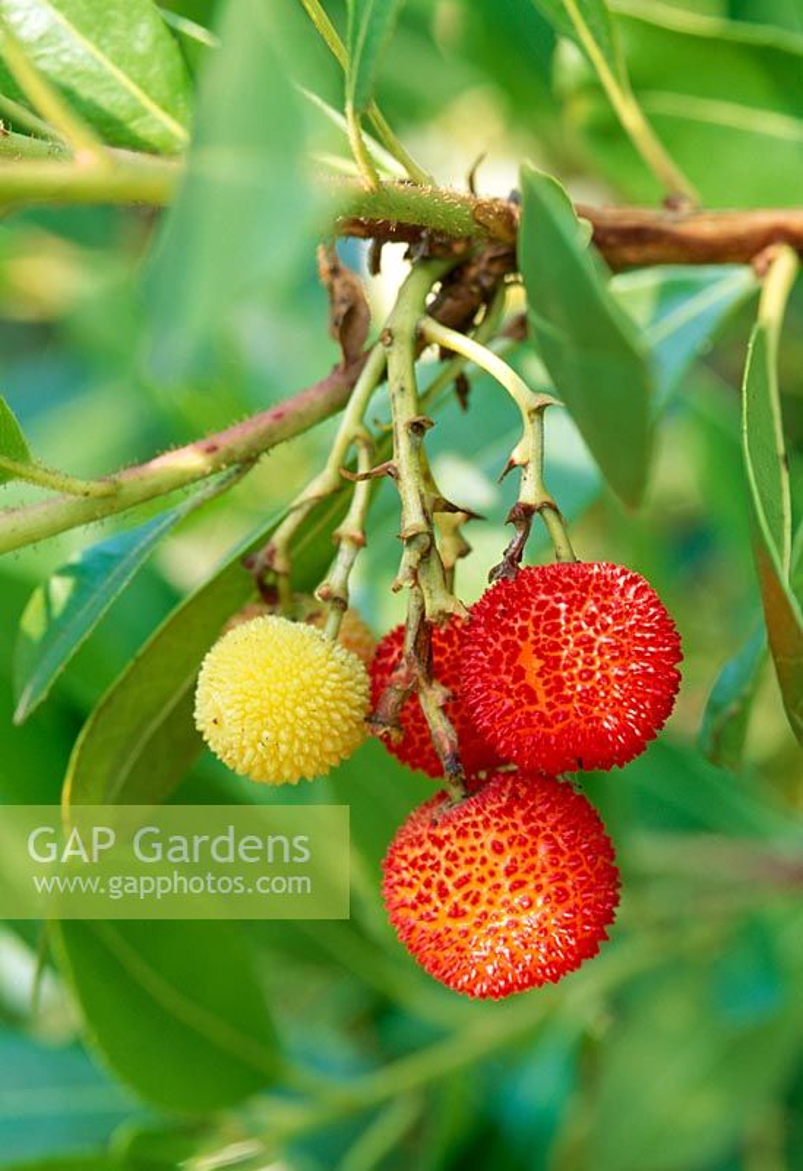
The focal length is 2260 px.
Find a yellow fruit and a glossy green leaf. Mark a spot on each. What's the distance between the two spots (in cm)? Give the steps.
Yellow fruit: at (281, 700), depth ~ 21.2 cm
Glossy green leaf: at (773, 505), depth ~ 21.0 cm
Gap across the image ~ 4.9 cm
Depth gap = 21.2 - 21.0 = 0.2 cm
Total distance = sqrt(gap across the image**2 + depth gap**2) = sqrt(4.9**2 + 0.2**2) = 4.9 cm
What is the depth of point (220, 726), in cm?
21.5
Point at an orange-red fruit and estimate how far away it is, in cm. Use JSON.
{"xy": [502, 884], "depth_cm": 20.7}
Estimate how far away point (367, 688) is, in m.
0.217
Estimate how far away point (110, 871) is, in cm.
26.0
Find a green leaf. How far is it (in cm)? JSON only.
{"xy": [587, 337], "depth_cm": 18.6}
